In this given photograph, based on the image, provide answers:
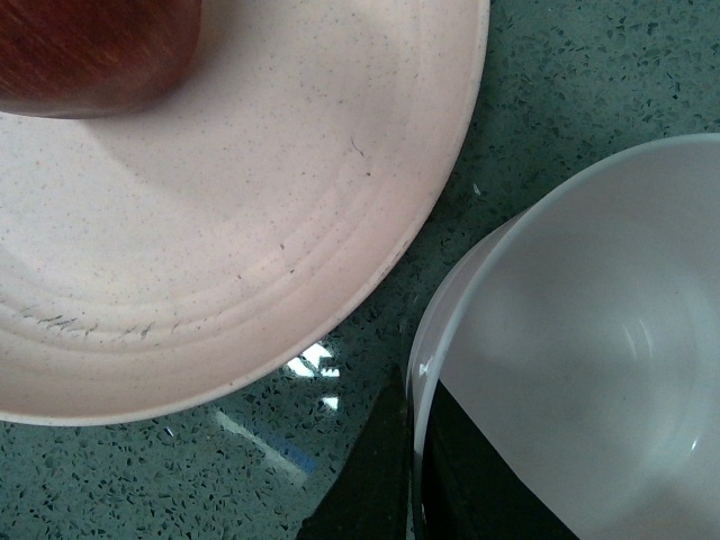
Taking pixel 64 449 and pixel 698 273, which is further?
pixel 64 449

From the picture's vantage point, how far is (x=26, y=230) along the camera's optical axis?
142 mm

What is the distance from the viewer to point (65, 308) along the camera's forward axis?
14.0 cm

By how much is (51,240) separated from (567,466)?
0.579ft

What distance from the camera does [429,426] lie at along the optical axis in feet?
0.261

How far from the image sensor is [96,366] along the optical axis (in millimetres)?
131

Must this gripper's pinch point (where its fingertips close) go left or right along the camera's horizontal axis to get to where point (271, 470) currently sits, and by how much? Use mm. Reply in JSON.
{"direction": "left", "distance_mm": 37}

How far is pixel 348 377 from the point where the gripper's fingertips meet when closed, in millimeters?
45

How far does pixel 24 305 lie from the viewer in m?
0.140

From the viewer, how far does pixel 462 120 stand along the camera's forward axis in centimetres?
11.0

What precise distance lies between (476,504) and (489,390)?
7.7cm

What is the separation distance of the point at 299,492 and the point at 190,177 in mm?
106

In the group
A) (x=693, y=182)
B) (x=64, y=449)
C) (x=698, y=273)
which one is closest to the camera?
(x=693, y=182)

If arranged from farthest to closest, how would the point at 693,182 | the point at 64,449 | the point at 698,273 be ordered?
the point at 64,449 > the point at 698,273 > the point at 693,182

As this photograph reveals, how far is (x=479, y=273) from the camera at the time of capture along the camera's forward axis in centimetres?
8.2

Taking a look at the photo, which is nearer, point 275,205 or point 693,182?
point 693,182

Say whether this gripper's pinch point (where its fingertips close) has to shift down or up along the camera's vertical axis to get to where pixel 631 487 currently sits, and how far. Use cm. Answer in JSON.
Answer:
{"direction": "down", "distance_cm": 4.2}

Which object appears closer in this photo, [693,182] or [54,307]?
[693,182]

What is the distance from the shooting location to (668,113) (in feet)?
0.460

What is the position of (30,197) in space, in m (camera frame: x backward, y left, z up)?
(-0.142, 0.106, 0.025)

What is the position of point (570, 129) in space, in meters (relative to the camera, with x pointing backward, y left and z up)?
(-0.141, -0.067, 0.046)

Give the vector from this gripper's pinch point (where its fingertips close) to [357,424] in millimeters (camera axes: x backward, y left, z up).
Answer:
(-42, 9, -25)

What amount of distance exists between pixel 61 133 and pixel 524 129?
147 mm

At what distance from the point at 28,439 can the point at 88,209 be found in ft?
0.262

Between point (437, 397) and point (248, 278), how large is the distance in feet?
0.244

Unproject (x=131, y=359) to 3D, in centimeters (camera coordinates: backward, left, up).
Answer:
(-13.2, 6.8, -2.5)

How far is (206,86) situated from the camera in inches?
5.44
